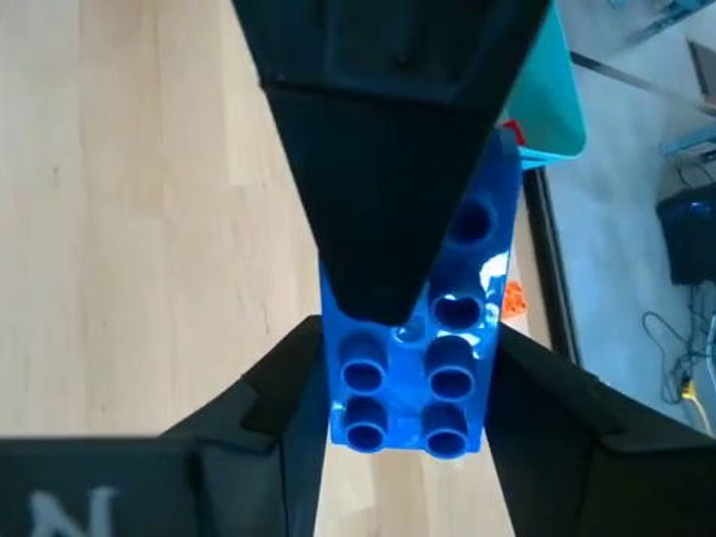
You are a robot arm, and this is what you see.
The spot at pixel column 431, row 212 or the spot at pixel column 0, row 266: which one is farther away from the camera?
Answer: the spot at pixel column 0, row 266
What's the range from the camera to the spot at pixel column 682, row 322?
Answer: 258.5 cm
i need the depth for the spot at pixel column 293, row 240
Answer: 36.2 cm
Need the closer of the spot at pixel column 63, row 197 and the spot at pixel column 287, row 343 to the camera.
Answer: the spot at pixel column 287, row 343
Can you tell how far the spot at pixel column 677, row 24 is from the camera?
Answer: 337.7 cm
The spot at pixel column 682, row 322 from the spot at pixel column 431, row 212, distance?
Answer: 305.9 cm
